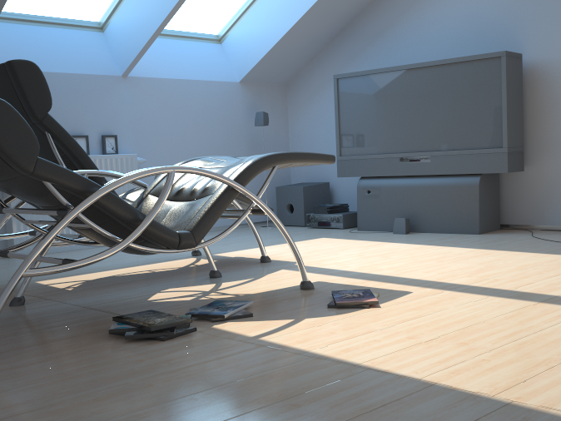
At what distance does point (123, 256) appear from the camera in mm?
5652

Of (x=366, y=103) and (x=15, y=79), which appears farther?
(x=366, y=103)

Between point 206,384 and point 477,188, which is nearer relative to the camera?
point 206,384

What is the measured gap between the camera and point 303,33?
23.7 ft

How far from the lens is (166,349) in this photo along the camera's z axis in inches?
106

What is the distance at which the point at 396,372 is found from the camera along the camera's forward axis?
2.26 m

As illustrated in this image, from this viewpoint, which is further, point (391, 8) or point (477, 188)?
point (391, 8)

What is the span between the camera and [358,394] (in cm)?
207

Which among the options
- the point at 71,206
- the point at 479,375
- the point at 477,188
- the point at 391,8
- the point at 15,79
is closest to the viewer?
the point at 479,375

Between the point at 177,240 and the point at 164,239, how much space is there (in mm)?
66

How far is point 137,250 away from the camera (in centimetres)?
344

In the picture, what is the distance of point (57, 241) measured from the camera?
154 inches

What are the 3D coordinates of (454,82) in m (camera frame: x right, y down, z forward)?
(1.43, -1.05, 6.09)

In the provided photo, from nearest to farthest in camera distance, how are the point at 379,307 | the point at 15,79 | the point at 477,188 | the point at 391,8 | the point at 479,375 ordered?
the point at 479,375, the point at 379,307, the point at 15,79, the point at 477,188, the point at 391,8

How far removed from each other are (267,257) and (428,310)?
1926 millimetres

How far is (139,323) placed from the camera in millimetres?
2894

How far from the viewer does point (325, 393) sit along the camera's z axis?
2.09m

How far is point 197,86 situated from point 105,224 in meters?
4.25

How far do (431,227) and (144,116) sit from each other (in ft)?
9.21

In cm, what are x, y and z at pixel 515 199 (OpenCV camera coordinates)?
(199, -9, 624)

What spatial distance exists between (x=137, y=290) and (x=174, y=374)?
5.69ft

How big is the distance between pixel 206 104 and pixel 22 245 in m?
4.03

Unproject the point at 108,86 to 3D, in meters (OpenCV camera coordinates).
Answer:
(-1.53, -1.10, 6.61)
